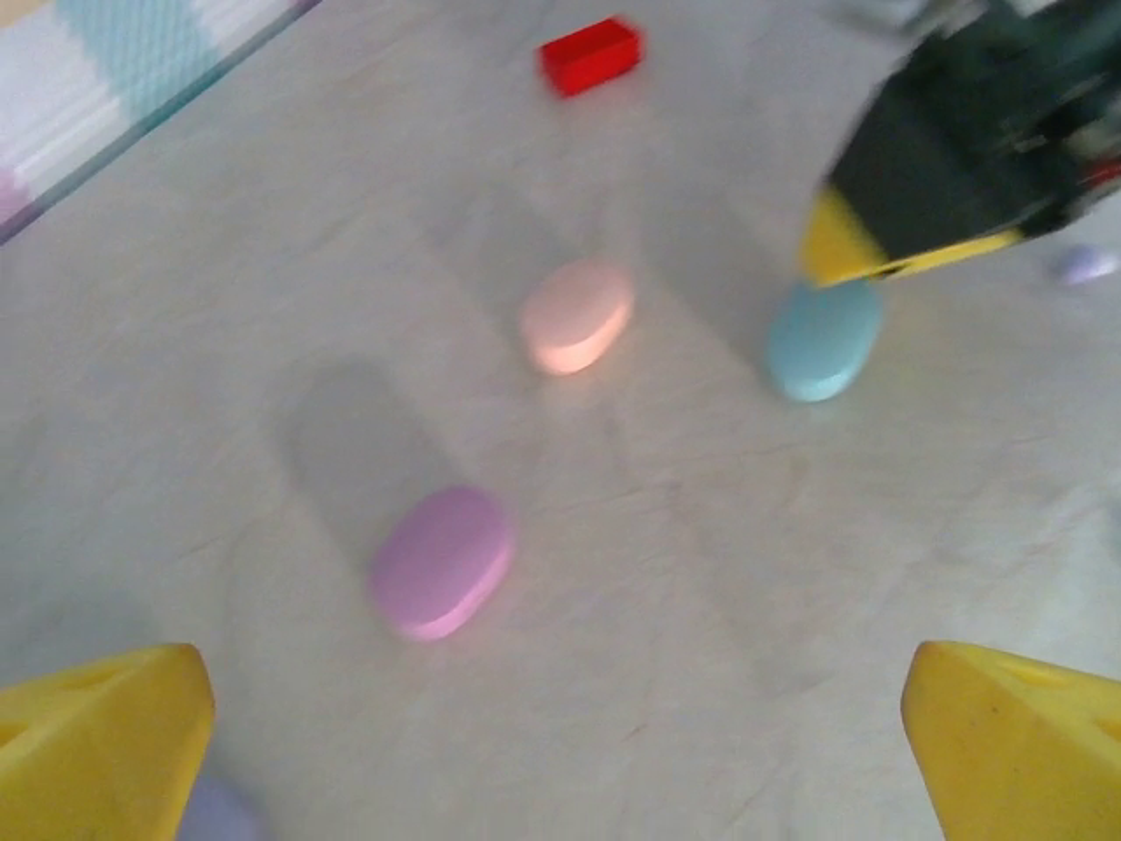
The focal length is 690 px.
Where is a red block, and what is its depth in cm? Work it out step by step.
Pixel: (589, 55)
Opposite edges: (544, 76), (641, 35)
Span in the image = √((641 - 544)² + (76 - 35)²) = 105 px
Actual span ≈ 6.9 cm
Depth = focal length × actual span / span in the image = 690 × 6.9 / 105 = 45.3 cm
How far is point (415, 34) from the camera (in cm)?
51.3
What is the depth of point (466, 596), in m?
0.245
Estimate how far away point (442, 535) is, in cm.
25.5
